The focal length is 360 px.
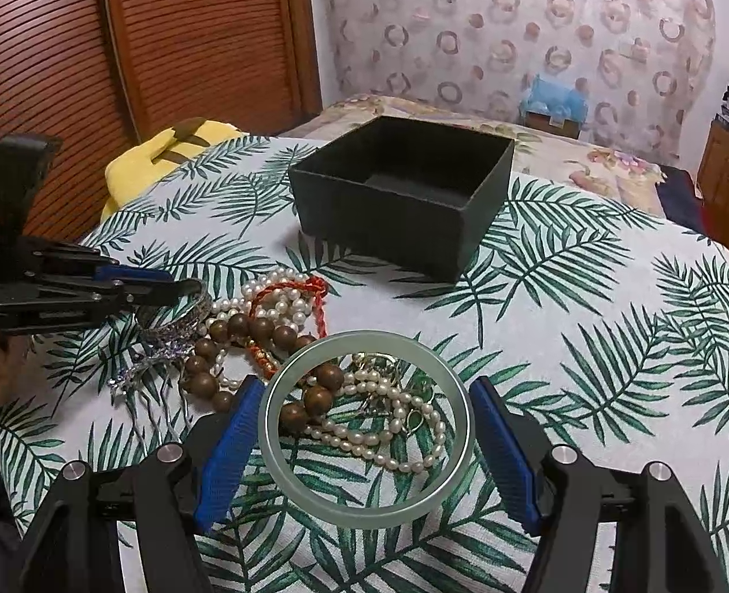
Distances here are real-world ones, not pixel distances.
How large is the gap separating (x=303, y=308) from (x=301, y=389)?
0.053m

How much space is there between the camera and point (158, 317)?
224mm

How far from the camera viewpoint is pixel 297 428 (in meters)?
0.152

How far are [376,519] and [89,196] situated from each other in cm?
100.4

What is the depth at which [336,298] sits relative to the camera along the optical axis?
22.3cm

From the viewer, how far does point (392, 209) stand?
0.205 meters

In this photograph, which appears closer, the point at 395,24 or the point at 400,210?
the point at 400,210

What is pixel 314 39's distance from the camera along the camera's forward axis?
183.3 cm

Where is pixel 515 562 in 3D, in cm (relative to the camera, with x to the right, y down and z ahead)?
(6.2, 11.1, 10.7)

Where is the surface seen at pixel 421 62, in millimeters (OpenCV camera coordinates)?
(337, -1398, 1780)

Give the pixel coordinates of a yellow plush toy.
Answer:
(167, 157)

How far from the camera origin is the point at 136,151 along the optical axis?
0.587 m

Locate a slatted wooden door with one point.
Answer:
(80,47)

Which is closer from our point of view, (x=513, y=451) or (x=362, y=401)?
(x=513, y=451)

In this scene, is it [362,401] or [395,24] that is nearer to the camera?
[362,401]

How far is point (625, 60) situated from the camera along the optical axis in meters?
1.184

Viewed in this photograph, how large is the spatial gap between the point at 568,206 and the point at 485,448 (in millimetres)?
264

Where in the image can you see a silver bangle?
(184, 316)

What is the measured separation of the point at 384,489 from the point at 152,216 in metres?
0.351

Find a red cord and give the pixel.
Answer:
[306, 290]

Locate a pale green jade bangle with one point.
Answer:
(363, 429)

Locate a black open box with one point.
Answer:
(404, 191)

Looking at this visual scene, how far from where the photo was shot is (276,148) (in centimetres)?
40.8
